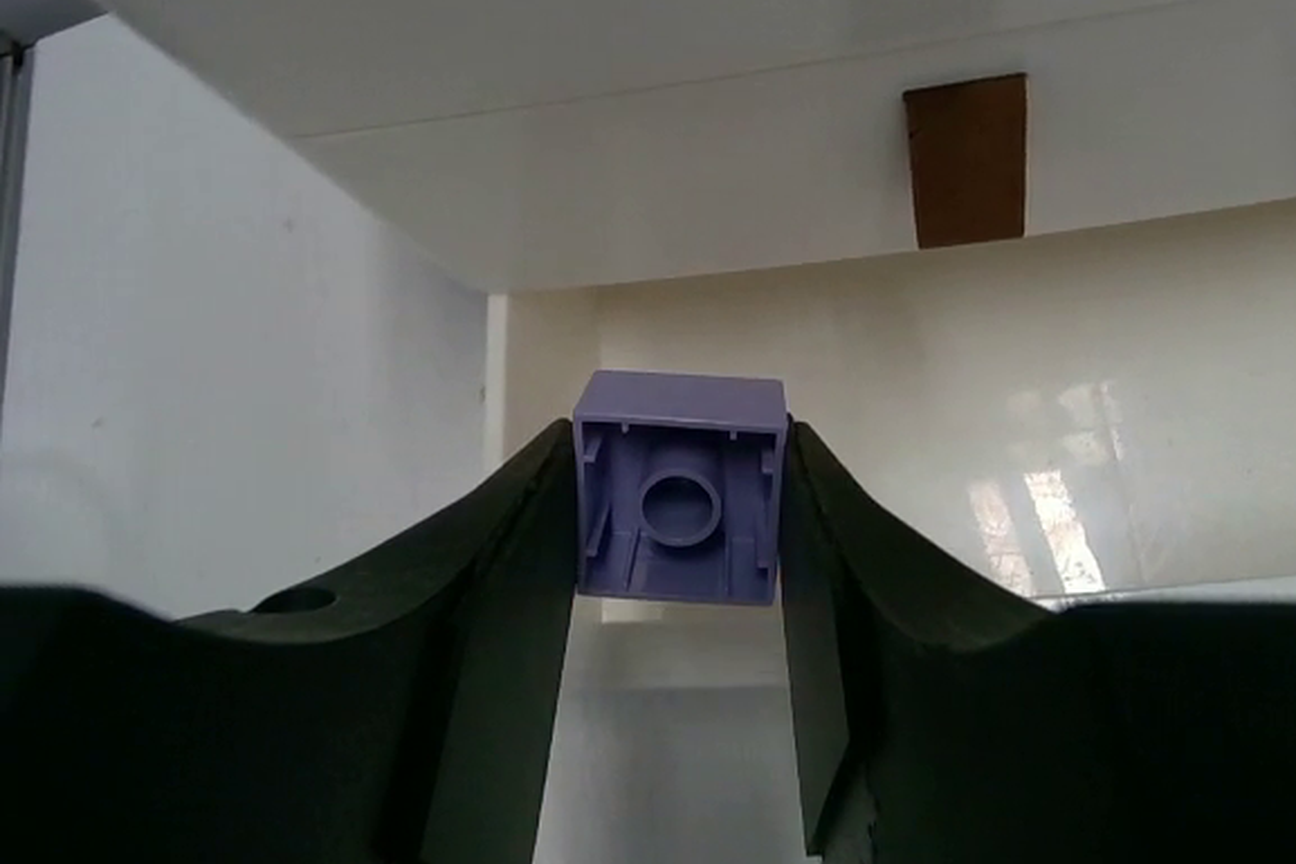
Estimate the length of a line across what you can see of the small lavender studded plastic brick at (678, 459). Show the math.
True size ≈ 3.5 cm
Endpoints: (670, 600), (683, 376)
Size in the image = √((683 − 670)² + (600 − 376)²) = 224 px
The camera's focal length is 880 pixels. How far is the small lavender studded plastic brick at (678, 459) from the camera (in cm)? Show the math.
Depth = focal length × true size / size in the image = 880 × 3.5 / 224 = 13.8 cm
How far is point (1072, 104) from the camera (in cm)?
15.6
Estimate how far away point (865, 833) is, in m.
0.07
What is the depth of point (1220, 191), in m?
0.18
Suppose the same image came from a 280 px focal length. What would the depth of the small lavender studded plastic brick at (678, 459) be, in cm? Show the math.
Depth = focal length × true size / size in the image = 280 × 3.5 / 224 = 4.4 cm
